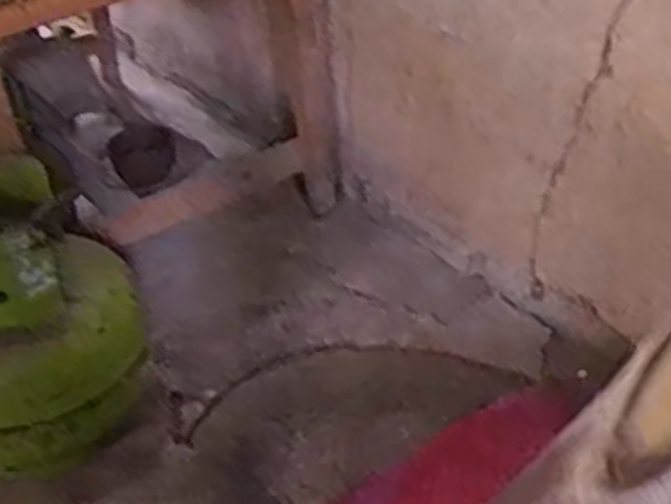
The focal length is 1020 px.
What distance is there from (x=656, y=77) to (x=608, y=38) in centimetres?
6.0

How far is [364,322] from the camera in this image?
1.266m

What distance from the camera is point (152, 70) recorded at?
1.845 m

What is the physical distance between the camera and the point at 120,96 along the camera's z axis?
6.249 ft

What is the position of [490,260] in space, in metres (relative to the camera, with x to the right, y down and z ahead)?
(0.185, 0.010, 1.209)

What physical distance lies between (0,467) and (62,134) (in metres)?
0.422

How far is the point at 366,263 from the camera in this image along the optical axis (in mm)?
1340

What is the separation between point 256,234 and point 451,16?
470 mm

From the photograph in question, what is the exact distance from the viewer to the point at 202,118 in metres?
1.921

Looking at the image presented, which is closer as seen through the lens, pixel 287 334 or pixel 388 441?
pixel 388 441

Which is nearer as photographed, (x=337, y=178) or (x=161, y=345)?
(x=161, y=345)

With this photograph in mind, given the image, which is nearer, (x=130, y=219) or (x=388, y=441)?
(x=388, y=441)

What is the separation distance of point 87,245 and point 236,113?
0.864m

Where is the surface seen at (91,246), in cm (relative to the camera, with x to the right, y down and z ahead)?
(-26.3, -0.6, 109.0)

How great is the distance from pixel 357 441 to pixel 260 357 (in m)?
0.214

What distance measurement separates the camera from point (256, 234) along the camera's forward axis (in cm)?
145.4

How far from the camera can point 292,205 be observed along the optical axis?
145.4 centimetres

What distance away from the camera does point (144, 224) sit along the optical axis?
1356mm

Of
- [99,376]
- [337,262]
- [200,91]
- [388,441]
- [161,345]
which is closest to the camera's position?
[99,376]

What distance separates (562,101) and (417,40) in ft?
0.828

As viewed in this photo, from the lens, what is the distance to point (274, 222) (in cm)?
144.6

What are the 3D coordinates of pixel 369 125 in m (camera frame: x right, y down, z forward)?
(0.048, -0.179, 1.436)

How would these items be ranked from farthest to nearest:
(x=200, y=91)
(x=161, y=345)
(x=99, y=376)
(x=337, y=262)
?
(x=200, y=91)
(x=337, y=262)
(x=161, y=345)
(x=99, y=376)
